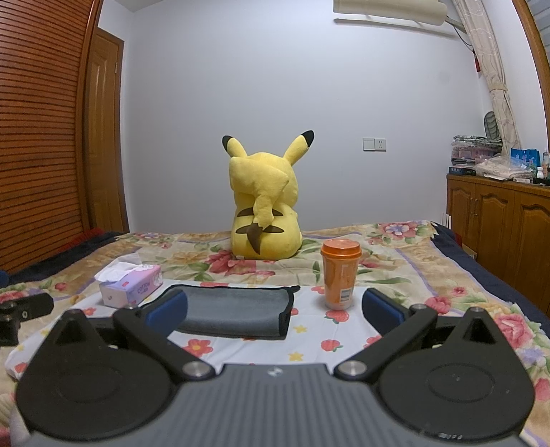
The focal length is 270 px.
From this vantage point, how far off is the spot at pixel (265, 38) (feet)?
About 5.4 feet
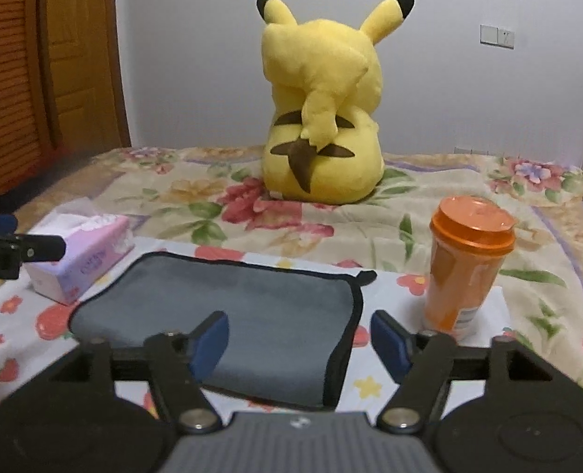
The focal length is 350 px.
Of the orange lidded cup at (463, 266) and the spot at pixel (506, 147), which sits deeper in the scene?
The spot at pixel (506, 147)
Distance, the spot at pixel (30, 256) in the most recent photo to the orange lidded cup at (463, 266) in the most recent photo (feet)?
About 1.1 feet
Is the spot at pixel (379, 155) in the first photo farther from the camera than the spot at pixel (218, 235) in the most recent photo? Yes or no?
Yes
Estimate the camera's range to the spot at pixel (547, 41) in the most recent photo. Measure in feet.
About 3.5 feet
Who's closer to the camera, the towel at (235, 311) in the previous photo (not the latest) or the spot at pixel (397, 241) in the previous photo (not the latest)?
The towel at (235, 311) in the previous photo (not the latest)
